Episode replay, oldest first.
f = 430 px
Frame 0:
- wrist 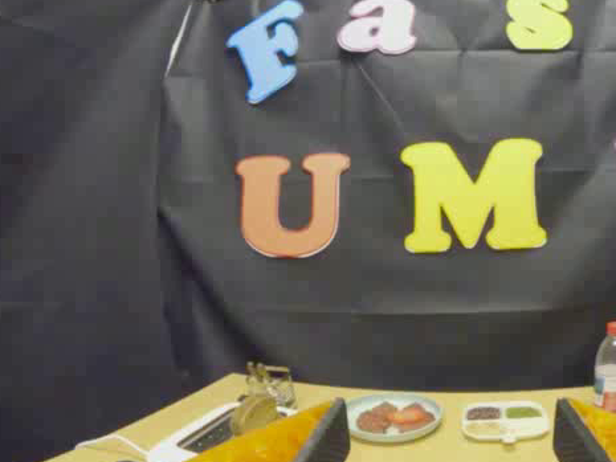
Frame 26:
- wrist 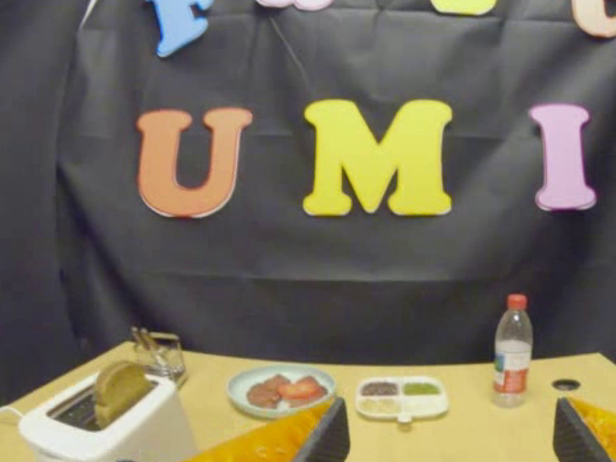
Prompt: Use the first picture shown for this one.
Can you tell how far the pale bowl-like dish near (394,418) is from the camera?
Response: ~72.0 centimeters

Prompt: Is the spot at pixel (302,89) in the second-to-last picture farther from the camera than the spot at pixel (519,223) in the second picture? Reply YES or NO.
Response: YES

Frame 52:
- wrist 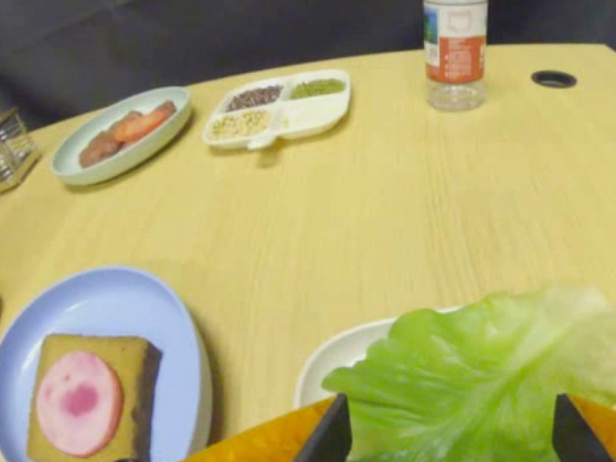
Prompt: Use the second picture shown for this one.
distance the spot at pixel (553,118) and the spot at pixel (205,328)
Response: ~107.4 centimeters

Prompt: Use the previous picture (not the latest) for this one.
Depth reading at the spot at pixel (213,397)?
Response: ~73.8 centimeters

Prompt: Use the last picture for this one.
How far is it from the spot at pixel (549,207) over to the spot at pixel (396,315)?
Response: ~14.8 centimeters

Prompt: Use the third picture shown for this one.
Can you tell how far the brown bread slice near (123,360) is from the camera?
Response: ~23.7 centimeters

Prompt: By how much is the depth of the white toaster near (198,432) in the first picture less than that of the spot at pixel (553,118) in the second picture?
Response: 43.6 centimeters

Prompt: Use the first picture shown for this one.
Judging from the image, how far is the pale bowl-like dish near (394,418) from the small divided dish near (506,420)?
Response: ~21.0 centimeters

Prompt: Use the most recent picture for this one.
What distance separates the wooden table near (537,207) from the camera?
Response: ~27.8 centimeters

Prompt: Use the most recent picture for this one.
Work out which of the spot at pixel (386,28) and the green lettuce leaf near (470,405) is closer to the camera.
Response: the green lettuce leaf near (470,405)

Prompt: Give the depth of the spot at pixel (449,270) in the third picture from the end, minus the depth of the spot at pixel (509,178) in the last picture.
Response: 70.0 centimeters

